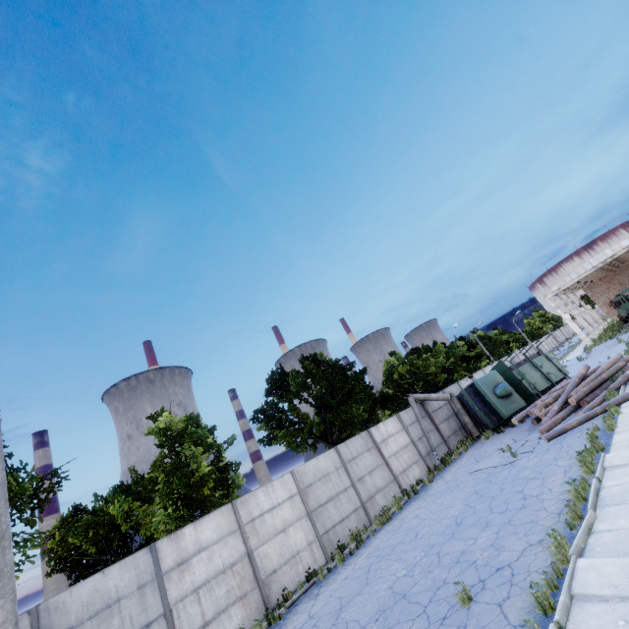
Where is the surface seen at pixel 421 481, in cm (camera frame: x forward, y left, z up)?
(1678, -569, -889)

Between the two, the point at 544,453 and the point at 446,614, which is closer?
the point at 446,614

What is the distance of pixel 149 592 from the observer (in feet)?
31.4

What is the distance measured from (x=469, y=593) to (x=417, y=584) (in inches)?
81.1

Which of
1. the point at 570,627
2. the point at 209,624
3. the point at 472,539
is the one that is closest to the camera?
the point at 570,627

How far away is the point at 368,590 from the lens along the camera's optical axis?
8.90m

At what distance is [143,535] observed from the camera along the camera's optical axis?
13336 millimetres

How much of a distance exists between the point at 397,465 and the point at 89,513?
49.0ft

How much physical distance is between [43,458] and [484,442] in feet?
313

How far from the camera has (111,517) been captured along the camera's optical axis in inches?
518

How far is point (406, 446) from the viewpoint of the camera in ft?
62.1

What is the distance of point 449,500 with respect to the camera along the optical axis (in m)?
12.5

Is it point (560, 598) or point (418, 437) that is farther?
point (418, 437)

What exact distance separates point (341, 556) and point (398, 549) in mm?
2674

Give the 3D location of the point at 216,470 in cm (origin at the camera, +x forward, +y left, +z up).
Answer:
(1367, 425, -677)

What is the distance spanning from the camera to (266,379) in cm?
2266

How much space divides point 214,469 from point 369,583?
6.67m

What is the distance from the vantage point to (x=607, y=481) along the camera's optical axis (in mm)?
7930

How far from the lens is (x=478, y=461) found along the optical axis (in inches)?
623

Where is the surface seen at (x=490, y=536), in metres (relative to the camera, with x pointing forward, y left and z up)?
(8.28, -4.65, -5.84)

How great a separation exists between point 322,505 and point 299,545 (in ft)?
6.25

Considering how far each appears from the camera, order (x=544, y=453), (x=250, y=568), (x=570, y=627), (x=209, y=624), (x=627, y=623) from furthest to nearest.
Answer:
(x=544, y=453)
(x=250, y=568)
(x=209, y=624)
(x=570, y=627)
(x=627, y=623)

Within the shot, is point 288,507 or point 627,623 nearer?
point 627,623
